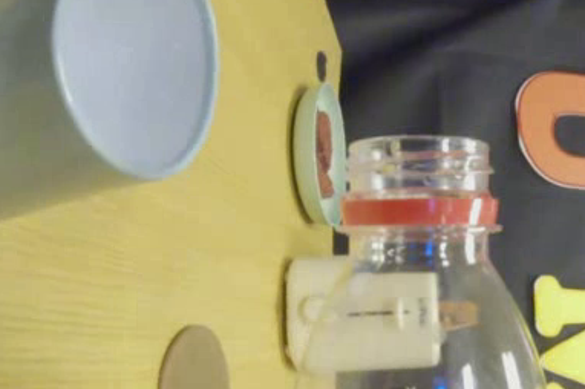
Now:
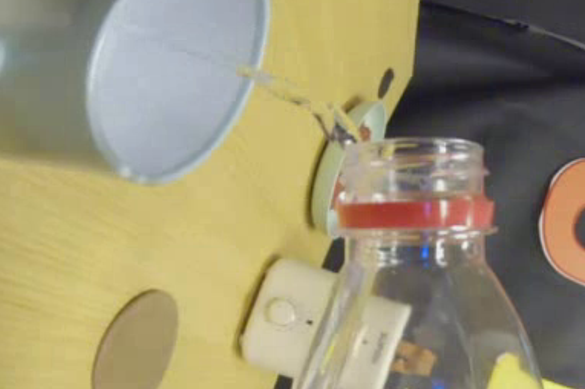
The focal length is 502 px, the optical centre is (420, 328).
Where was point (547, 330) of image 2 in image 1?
[567, 246]
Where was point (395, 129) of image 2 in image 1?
[350, 105]
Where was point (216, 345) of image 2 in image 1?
[266, 363]
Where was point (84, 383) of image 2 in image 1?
out of view
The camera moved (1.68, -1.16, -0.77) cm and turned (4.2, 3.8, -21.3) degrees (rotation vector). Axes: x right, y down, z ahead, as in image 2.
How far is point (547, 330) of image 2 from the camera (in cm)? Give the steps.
In image 1: (567, 246)
Lens distortion: too large to triangulate
Depth ≈ 91.0 cm
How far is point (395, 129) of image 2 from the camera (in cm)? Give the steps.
In image 1: (350, 105)
Lens distortion: too large to triangulate
Depth ≈ 88.3 cm
